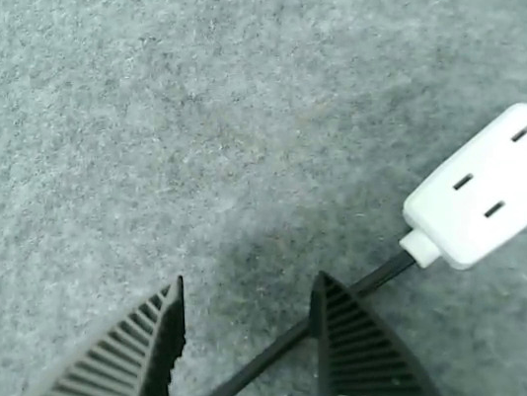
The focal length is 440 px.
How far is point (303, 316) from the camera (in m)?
0.158
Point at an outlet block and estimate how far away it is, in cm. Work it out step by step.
Location: (483, 187)
Edge pixels: (451, 155), (517, 233)
Span in the image = √((517 - 451)² + (233 - 155)²) = 102 px
Actual span ≈ 3.0 cm
Distance = focal length · actual span / span in the image = 440 · 3.0 / 102 = 12.9 cm
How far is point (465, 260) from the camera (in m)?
0.134
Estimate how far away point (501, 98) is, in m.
0.163
